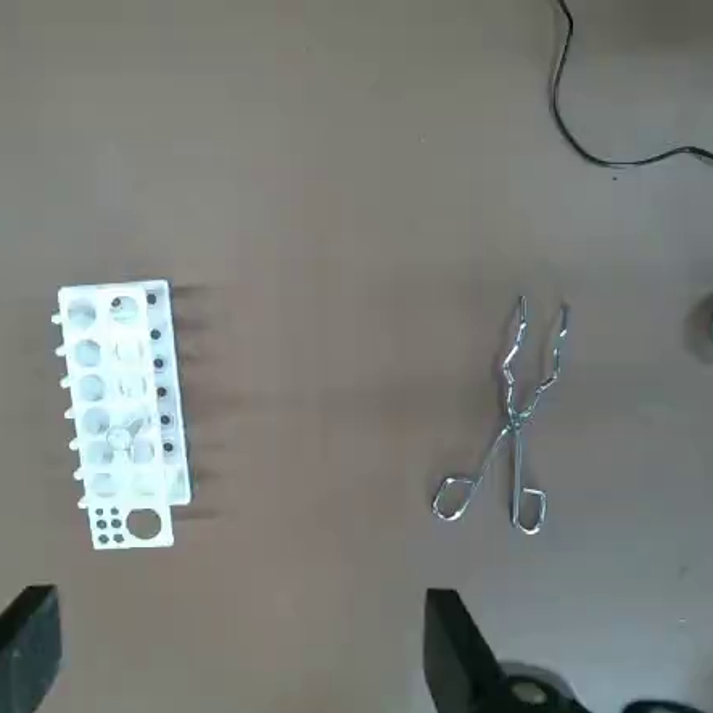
The forward offset of the white test tube rack near column 123, row 414 from the gripper's fingertips along the gripper's pointing direction is 356mm.
Aligning the TCP with the white test tube rack near column 123, row 414 requires a shift to the left.
